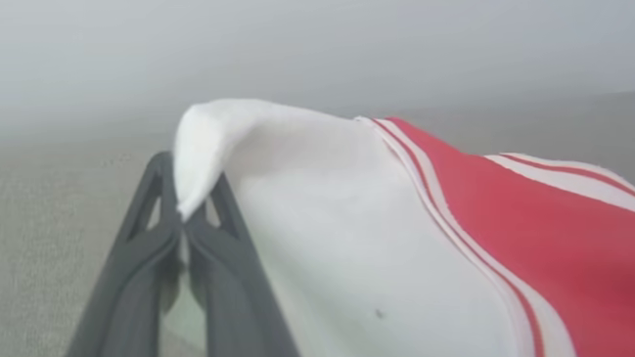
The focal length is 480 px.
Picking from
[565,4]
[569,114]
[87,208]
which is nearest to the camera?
[87,208]

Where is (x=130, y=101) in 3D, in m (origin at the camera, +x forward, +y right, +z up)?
(0.587, -0.241, 0.100)

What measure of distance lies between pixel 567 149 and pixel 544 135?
25mm

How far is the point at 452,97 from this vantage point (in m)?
0.749

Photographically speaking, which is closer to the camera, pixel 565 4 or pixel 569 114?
pixel 569 114

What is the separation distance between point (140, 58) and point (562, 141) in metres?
0.456

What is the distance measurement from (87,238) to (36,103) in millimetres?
308

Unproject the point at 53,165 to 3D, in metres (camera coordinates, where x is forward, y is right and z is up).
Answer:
(0.403, -0.241, 0.010)

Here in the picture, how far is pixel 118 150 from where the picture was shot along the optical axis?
42.9 cm

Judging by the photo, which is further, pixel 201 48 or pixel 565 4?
pixel 565 4

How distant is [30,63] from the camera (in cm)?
50.8

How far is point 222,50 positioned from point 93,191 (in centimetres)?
27.4

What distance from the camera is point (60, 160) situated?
40.9cm

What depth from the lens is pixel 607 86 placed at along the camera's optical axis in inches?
32.64

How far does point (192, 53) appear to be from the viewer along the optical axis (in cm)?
56.9

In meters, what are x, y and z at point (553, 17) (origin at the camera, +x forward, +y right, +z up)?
(0.707, 0.314, 0.221)

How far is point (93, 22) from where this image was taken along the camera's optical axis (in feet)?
1.645

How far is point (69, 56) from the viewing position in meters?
0.520

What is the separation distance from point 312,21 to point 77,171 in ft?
1.123

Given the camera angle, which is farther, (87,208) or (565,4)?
(565,4)

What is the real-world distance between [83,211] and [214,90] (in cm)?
29.6

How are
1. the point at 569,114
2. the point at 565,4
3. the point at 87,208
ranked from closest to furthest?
1. the point at 87,208
2. the point at 569,114
3. the point at 565,4

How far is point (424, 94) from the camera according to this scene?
2.399 ft
